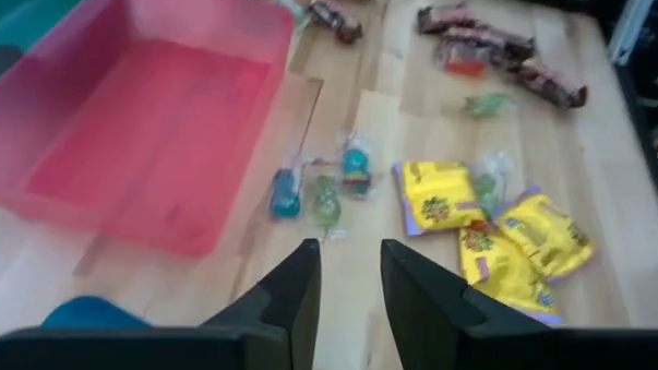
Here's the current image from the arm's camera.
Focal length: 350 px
Question: If the image is split into two equal columns numbered 0 and 1 from the right, which holds the yellow packet at x=558, y=247, column 0 or column 1?
A. column 0
B. column 1
Answer: A.

Question: To push the red plastic bin at x=116, y=123 off the farther of the photo's left and right edges, which side of it do I poke, left or right?
A. right
B. left
Answer: B.

